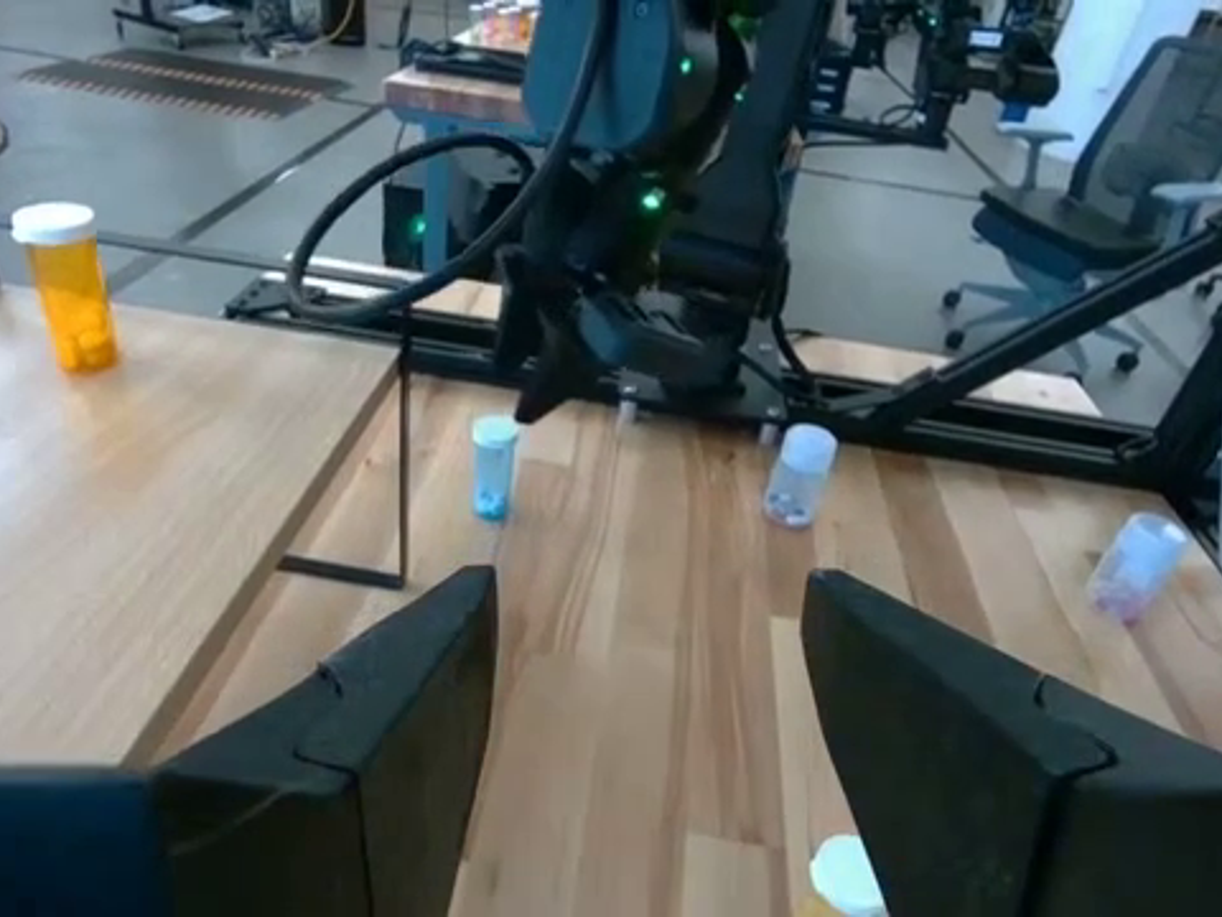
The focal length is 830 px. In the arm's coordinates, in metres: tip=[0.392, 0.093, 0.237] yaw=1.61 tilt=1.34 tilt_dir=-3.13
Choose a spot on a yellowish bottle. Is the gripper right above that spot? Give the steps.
Yellowish bottle: pixel (57, 238)
Where the gripper would land: below the image
Error right in the image ≈ -0.204 m
Error up in the image ≈ 0.215 m
Image right, in the arm's axes = (cos(yaw), sin(yaw)) = (cos(1.61), sin(1.61)) = (-0.039, 0.999)
Image up, in the arm's axes = (-sin(yaw), cos(yaw)) = (-0.999, -0.039)
Move = error right × image right + error up × image up = -0.204 × (-0.039, 0.999) + 0.215 × (-0.999, -0.039) = (-0.207, -0.212) m
Goal = tip + move = (0.392, 0.093) + (-0.207, -0.212) = (0.185, -0.119) m
Distance to move = √((-0.207)² + (-0.212)²) = 0.296 m
Lined up (within 0.02 m)? 0.296 ≥ 0.02, so no
